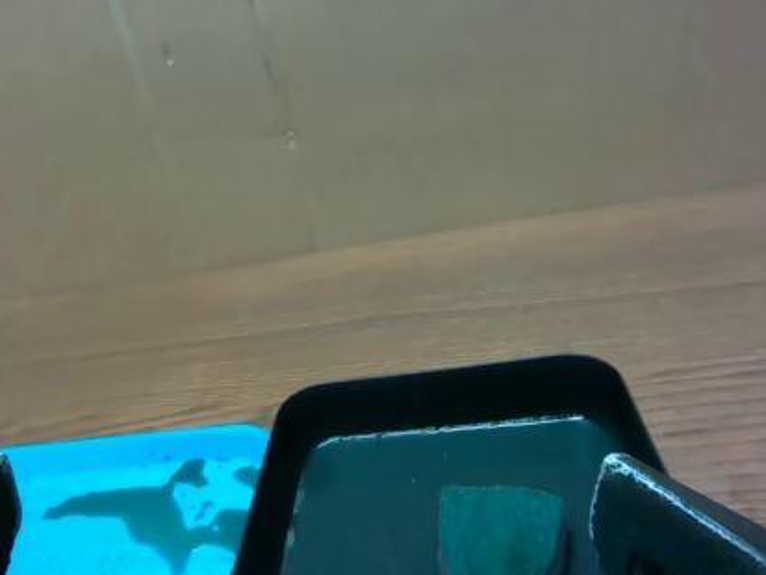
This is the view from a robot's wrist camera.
1. What forward distance along the approach axis separates the fingertips from the dark green scouring sponge? [cm] Format: JSON
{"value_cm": 10.7}
2. What forward distance along the approach axis separates the fingertips from the light blue plate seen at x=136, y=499? [cm] Format: JSON
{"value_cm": 20.6}
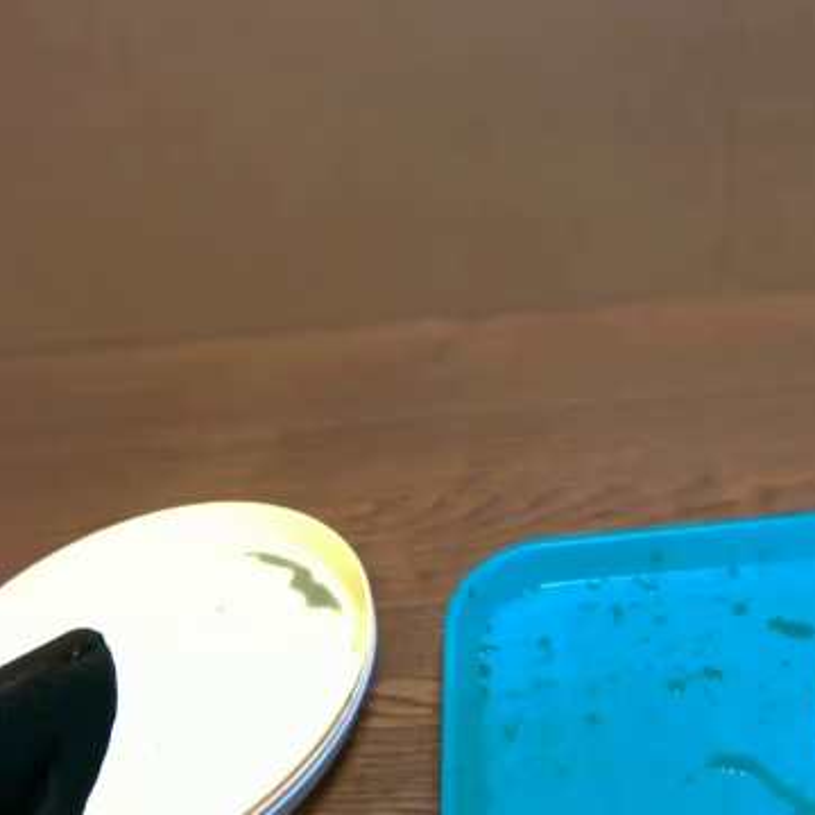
3. What forward distance along the approach axis separates the fingertips from the light blue plate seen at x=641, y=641? [cm] Format: JSON
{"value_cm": 15.8}
